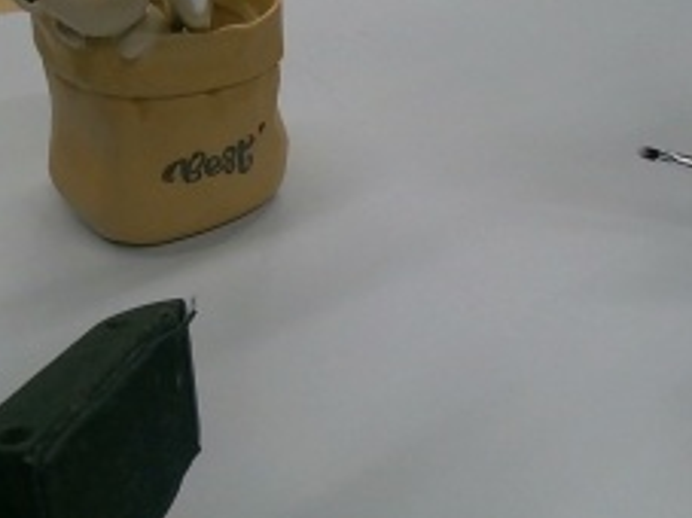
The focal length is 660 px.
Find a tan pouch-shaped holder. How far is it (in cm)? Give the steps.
Position in the image: (169, 135)
Opposite edges: (52, 115), (277, 89)
Size in the image = √((277 − 52)² + (115 − 89)²) = 226 px
Actual size ≈ 7.3 cm
Distance from the camera = focal length × actual size ÷ size in the image = 660 × 7.3 ÷ 226 = 21.3 cm
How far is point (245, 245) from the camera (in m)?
0.248
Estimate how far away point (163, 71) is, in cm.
19.7
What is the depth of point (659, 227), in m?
0.290
